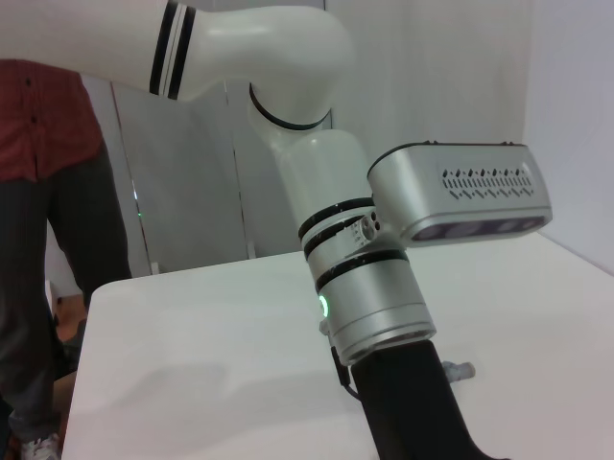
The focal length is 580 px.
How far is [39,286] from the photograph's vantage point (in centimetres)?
118.6

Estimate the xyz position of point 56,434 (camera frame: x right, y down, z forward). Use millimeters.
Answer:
(-572, 452, 1304)

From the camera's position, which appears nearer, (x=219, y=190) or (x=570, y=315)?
(x=570, y=315)

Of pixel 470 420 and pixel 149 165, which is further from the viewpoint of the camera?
pixel 149 165

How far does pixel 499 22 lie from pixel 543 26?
1.210 ft

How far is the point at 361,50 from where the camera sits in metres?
1.652

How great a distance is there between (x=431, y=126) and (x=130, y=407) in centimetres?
102.7

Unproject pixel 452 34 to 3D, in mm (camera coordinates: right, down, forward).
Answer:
(286, -406, 1205)

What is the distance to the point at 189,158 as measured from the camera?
183.5 centimetres

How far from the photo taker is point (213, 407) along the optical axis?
488 mm

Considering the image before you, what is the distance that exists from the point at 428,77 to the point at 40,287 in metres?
0.945

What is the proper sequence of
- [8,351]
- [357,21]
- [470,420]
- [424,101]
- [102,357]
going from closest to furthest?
[470,420] → [102,357] → [8,351] → [424,101] → [357,21]

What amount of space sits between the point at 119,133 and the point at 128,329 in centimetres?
127.3

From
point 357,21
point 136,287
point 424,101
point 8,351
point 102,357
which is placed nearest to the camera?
point 102,357

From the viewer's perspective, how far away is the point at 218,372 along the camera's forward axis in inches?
20.99

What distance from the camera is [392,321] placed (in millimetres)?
310

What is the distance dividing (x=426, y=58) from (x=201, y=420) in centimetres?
106.0

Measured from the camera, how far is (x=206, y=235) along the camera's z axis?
195.8 cm

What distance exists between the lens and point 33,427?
127.4 centimetres

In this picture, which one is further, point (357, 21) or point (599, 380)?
point (357, 21)

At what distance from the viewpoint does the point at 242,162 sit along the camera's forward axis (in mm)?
1895

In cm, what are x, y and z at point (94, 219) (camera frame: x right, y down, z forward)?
(-47.7, -2.6, 127.4)

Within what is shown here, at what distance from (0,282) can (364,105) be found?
1.051m
